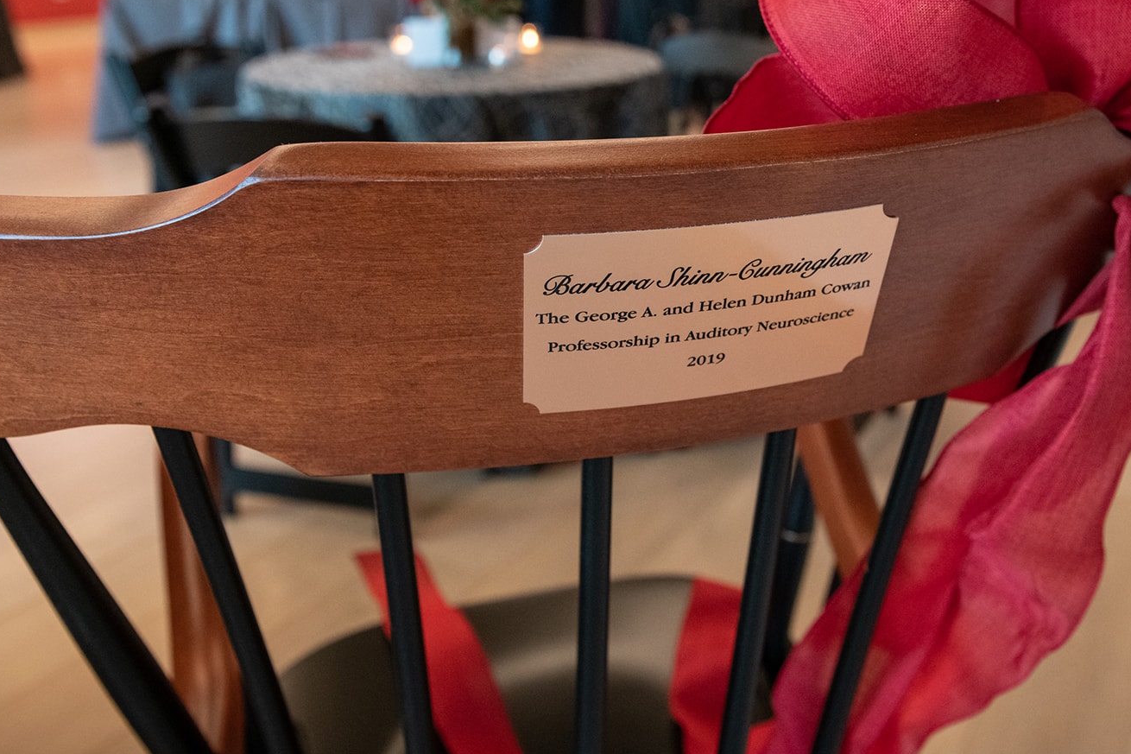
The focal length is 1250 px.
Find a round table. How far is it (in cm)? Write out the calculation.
Pixel: (465, 91)
Edges: (236, 88), (665, 98)
Apparent size = sqrt((665 - 236)**2 + (98 - 88)**2) = 429 px
True size ~ 109.5 cm
Distance from the camera = focal length * true size / apparent size = 1250 * 109.5 / 429 = 319.1 cm
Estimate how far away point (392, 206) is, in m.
0.894
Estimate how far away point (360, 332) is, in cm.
92.6
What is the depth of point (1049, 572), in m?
1.094
